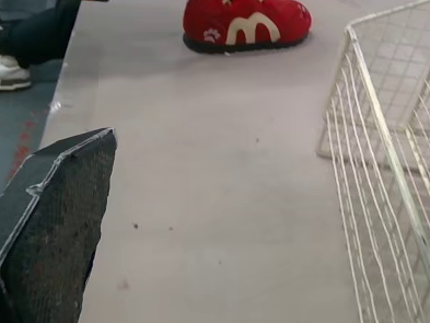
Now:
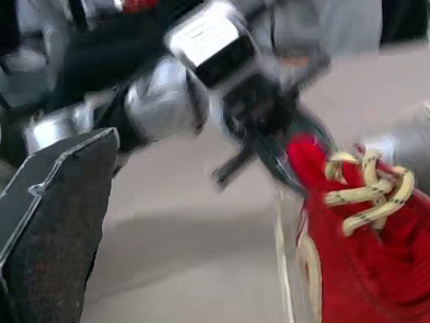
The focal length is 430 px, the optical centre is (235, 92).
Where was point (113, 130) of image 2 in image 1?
on the gripper
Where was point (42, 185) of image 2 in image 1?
on the gripper
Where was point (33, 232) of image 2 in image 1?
on the gripper
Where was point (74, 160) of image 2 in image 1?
on the gripper
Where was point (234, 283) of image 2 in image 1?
[254, 179]
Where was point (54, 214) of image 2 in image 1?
on the gripper
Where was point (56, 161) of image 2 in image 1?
on the gripper
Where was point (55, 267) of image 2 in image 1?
on the gripper
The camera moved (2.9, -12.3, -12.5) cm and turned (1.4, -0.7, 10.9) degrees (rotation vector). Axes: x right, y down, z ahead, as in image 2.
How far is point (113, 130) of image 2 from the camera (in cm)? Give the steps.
Match in image 1: it moves with the camera, so can't triangulate
Depth ~ 10.2 cm
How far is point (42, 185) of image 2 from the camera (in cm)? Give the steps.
Match in image 1: it moves with the camera, so can't triangulate
Depth ~ 6.8 cm
